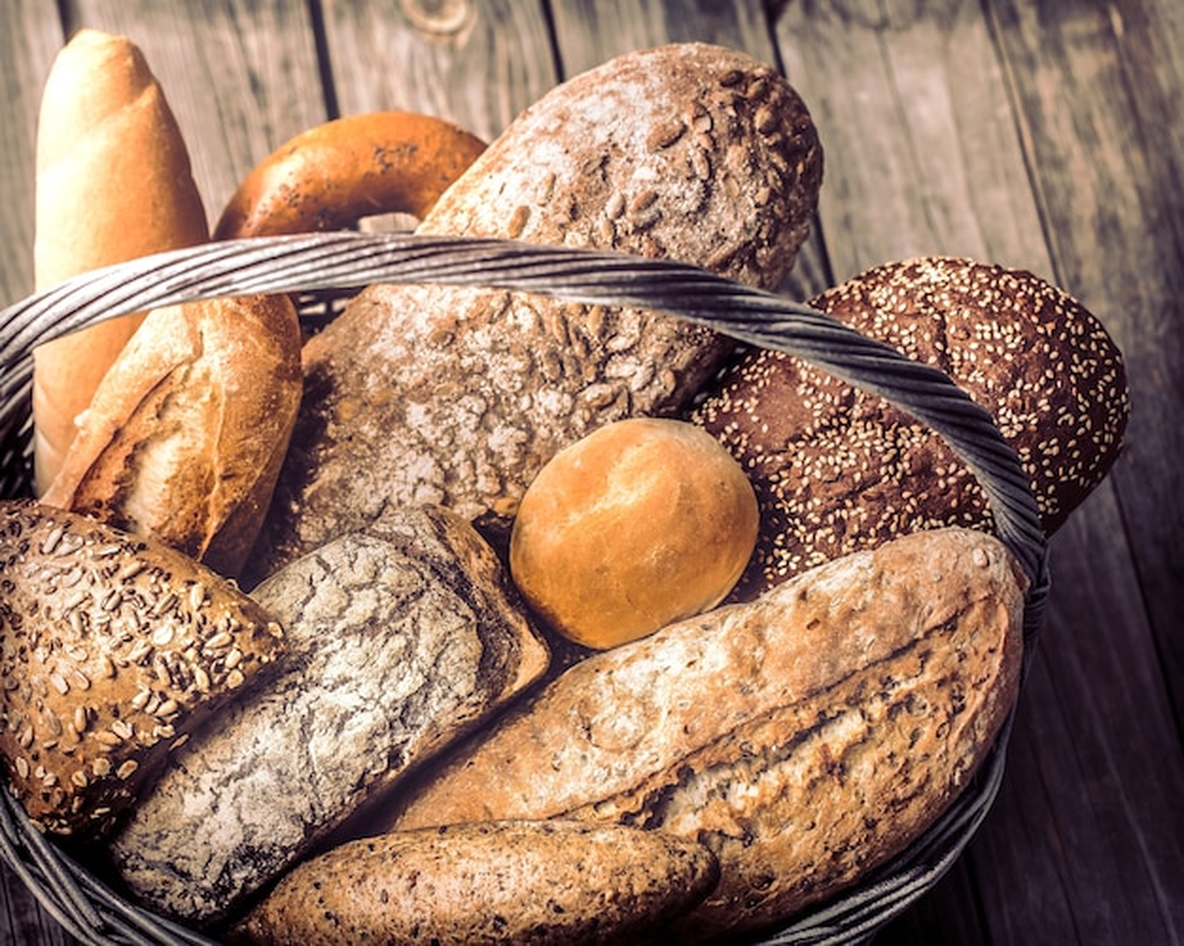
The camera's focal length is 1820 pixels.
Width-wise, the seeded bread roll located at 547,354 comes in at 4.4 inches.
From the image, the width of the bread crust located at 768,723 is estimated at 3.8 inches.
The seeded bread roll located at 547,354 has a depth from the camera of 25.8 inches.
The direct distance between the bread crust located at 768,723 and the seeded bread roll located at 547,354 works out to 6.2 inches.
